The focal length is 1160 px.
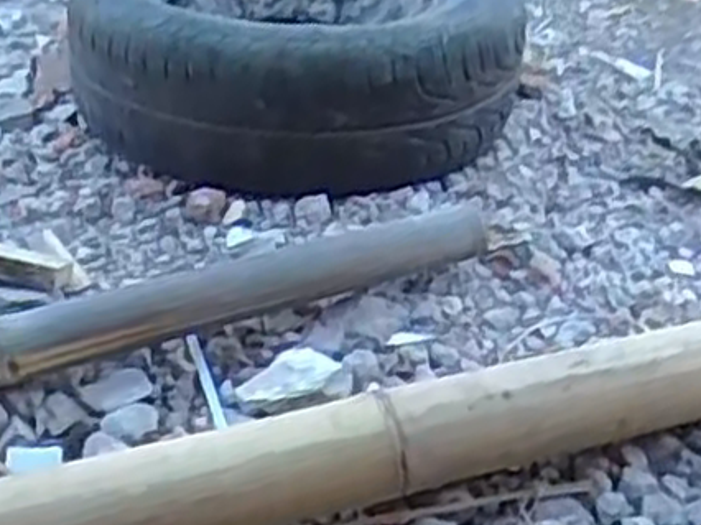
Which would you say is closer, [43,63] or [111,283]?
[111,283]

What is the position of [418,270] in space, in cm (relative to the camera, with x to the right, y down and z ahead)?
(7.3, 0.9, 125.7)

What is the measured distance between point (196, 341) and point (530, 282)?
15.29 inches

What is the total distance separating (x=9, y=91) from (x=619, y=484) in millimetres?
1037

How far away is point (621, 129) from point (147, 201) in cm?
68.4

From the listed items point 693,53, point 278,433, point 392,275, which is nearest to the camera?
point 278,433

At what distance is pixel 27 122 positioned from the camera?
1.546 m

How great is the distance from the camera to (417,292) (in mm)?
1251

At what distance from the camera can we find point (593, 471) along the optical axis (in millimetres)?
1042

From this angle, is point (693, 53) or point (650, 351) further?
point (693, 53)

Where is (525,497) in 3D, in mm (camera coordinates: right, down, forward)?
(149, 200, 1009)

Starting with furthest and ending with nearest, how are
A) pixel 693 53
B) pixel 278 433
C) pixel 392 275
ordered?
pixel 693 53
pixel 392 275
pixel 278 433

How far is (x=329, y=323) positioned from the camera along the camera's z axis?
1.192 m

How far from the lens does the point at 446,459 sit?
0.949 metres

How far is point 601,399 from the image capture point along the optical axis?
100.7 cm

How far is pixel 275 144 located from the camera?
1.350 metres

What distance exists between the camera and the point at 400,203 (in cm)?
140.9

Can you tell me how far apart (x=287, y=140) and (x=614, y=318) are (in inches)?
16.48

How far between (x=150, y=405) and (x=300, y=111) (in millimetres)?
432

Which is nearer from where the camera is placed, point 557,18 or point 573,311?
point 573,311

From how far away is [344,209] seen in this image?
1380mm

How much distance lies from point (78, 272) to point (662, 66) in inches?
41.45

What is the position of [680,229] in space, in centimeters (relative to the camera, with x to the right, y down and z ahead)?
(39.3, -4.0, 141.4)
